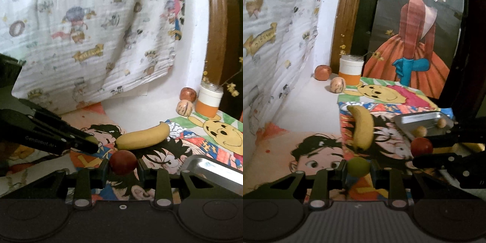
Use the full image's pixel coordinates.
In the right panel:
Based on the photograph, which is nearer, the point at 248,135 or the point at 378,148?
the point at 248,135

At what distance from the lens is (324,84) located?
462 millimetres

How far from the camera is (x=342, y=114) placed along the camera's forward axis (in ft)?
1.020

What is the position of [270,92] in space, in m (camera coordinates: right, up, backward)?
(-0.141, 0.046, -0.171)

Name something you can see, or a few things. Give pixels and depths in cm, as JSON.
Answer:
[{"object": "green fruit", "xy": [358, 166], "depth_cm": 14.8}, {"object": "orange-red fruit", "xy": [322, 72], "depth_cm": 46.9}, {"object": "banana", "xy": [363, 129], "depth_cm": 22.7}, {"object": "metal tray", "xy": [419, 118], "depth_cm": 35.5}, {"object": "cartoon mat", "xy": [312, 147], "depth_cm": 20.7}]

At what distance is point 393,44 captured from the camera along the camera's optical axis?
71.1 cm

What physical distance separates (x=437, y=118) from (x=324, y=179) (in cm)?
39.2

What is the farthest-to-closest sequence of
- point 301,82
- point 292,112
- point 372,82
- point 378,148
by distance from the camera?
1. point 372,82
2. point 301,82
3. point 292,112
4. point 378,148

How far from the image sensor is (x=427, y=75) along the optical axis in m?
0.837

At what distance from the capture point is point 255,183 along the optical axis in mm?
120

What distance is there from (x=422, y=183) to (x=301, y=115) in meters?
0.271

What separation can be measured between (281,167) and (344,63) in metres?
0.389

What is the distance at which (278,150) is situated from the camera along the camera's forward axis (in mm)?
179

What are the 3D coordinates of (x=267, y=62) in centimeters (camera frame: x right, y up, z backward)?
(-12.2, 7.9, -13.4)

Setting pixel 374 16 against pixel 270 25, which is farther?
pixel 374 16

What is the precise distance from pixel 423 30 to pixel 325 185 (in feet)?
3.058

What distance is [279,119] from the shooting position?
0.241 metres

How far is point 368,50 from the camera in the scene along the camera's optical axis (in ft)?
2.364
